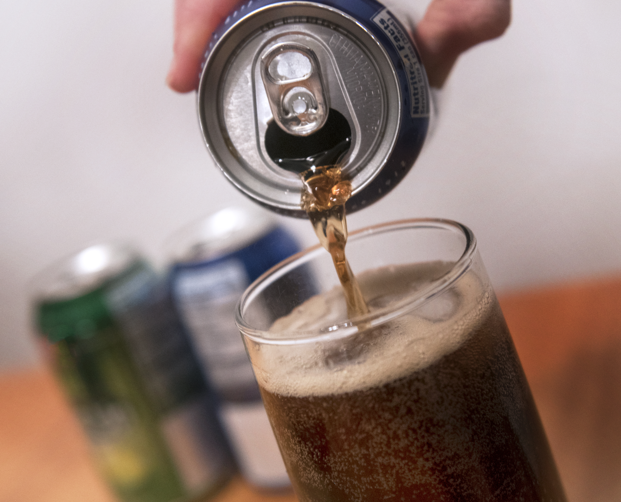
open gripper how much for the clear glass tumbler (metres)? Number only. -> 0.084
Please report the distance between the lens and the pouring stream of soda at [332, 225]. Measure in metres. Number only. -> 0.288
Give me the width of the pouring stream of soda at [332, 225], please. Measure in metres. Number only. -> 0.010
Of the two, the soda can at [214, 327] and the clear glass tumbler, which is closest to the camera? -> clear glass tumbler
Which is farther out, the nutrition facts label at [407, 62] or the can top at [217, 234]? -> can top
